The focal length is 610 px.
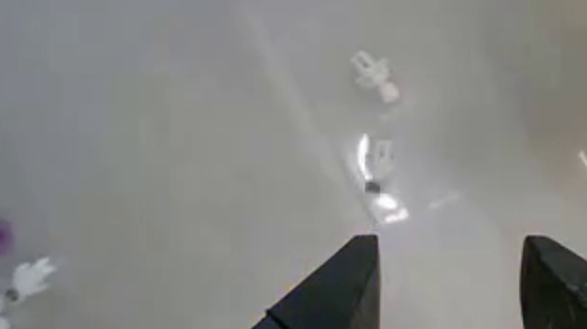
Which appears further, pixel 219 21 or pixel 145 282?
pixel 145 282

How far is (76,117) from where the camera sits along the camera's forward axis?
1.346 ft

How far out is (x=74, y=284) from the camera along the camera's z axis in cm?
41.9

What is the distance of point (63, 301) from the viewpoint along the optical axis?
1.385 feet

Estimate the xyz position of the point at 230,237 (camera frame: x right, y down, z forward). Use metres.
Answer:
(-0.036, 0.045, 0.386)

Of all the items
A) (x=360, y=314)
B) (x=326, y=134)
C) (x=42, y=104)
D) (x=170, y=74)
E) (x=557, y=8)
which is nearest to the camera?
(x=360, y=314)

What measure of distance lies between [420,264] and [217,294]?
12.7 cm

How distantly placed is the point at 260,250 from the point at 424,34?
0.162m

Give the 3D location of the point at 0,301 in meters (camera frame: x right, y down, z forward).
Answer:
(-0.185, 0.089, 0.434)

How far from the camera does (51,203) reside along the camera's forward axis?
420mm

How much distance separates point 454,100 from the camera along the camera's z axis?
34.0cm

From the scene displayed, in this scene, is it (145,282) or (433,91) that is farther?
(145,282)

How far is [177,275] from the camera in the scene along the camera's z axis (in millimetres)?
398

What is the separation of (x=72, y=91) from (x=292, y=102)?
0.463ft

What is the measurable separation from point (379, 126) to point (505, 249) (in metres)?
0.102

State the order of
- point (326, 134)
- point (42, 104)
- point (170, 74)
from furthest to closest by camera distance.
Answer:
point (42, 104)
point (170, 74)
point (326, 134)

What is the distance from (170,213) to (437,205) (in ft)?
0.540

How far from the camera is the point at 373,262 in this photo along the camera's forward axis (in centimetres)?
9.4

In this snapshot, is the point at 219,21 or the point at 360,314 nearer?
the point at 360,314

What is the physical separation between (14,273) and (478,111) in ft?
1.029

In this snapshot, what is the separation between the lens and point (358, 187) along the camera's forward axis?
0.360 meters

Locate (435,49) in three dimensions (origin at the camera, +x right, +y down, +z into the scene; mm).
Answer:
(81, -66, 342)

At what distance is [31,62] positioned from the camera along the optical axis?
1.367 ft
